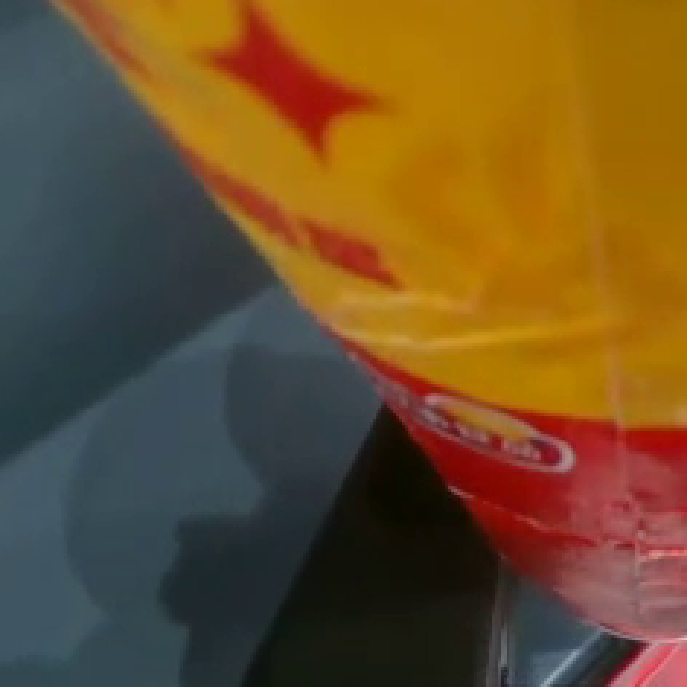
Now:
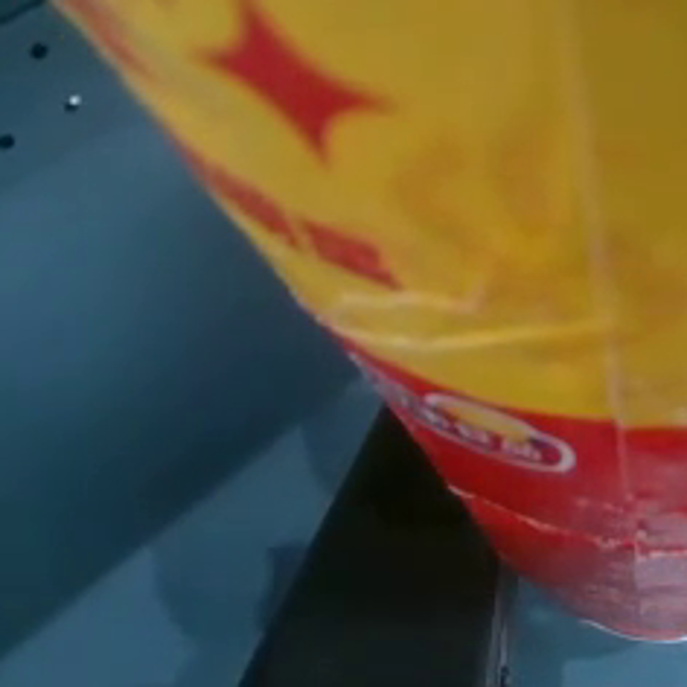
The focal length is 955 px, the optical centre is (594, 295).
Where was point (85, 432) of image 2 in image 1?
out of view
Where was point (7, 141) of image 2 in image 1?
out of view
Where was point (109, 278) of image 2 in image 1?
[22, 162]
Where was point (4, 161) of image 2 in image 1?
out of view
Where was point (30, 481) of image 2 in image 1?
out of view
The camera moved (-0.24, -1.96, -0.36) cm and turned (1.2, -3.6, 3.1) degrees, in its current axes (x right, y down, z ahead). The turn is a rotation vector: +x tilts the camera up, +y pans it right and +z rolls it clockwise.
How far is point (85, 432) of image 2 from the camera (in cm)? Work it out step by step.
Match in image 1: out of view, so can't triangulate
Depth by eye ≈ 26.7 cm
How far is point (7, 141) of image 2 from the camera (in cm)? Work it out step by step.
Match in image 1: out of view, so can't triangulate
Depth by eye ≈ 32.5 cm
